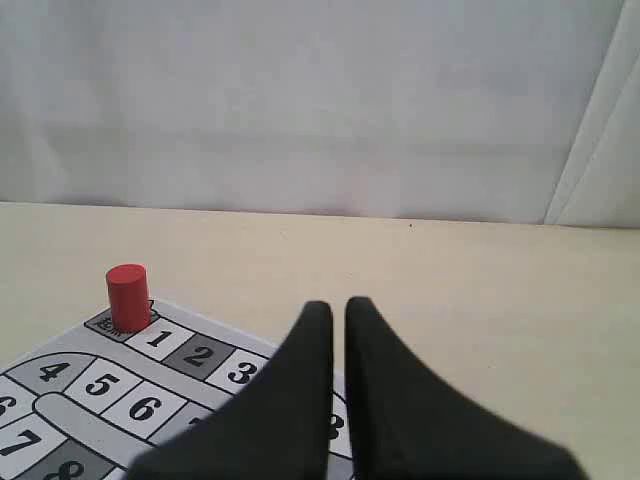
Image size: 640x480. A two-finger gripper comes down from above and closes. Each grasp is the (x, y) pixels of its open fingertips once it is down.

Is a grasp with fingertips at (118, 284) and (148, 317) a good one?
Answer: Yes

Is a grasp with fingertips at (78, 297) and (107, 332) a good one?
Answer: No

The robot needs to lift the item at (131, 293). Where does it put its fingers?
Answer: [[97, 307], [160, 295]]

